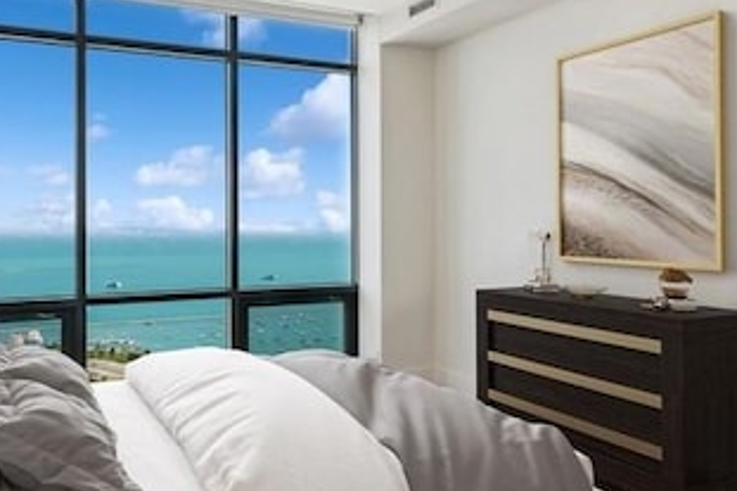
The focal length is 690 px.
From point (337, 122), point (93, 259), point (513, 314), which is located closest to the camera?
point (513, 314)

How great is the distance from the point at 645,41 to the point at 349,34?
2407 mm

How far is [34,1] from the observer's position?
13.6ft

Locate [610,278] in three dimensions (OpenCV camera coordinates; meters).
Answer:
(1.26, 0.17, 3.64)

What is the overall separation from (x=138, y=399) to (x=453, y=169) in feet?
9.52

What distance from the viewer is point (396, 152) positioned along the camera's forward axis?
492 centimetres

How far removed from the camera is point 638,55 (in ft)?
11.0

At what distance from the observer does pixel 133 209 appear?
450 cm

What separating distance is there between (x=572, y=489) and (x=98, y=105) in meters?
3.67

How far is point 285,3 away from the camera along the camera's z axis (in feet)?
15.3

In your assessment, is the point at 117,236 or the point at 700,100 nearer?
the point at 700,100

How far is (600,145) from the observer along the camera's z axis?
11.8ft

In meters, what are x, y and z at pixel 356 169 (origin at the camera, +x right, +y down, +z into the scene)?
(-0.09, -0.58, 5.18)

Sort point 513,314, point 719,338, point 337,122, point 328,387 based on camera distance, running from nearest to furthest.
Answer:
point 328,387 → point 719,338 → point 513,314 → point 337,122

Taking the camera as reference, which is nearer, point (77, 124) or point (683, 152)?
point (683, 152)

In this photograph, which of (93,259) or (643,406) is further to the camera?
(93,259)

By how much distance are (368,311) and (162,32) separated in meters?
2.39

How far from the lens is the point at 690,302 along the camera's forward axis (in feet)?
10.2

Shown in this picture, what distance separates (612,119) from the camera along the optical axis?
352cm

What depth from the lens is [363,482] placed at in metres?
1.70

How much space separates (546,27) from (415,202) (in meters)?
1.56

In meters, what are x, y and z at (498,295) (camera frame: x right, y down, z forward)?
(0.71, 0.26, 3.81)

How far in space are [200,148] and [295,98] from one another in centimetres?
79
